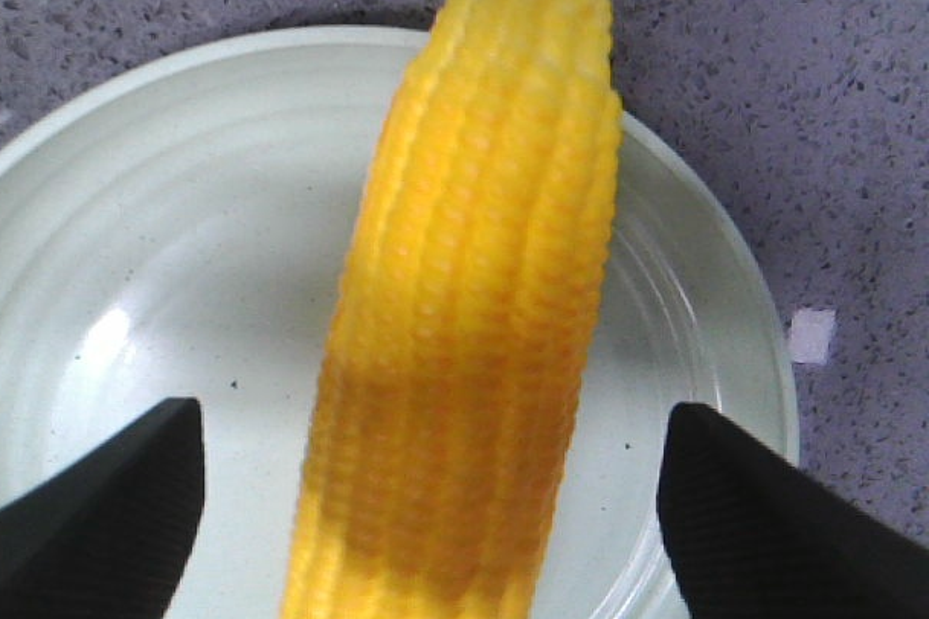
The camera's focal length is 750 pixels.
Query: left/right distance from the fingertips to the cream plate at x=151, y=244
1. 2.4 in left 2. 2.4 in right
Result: 1
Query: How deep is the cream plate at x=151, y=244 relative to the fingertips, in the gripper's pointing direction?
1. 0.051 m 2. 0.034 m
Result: 1
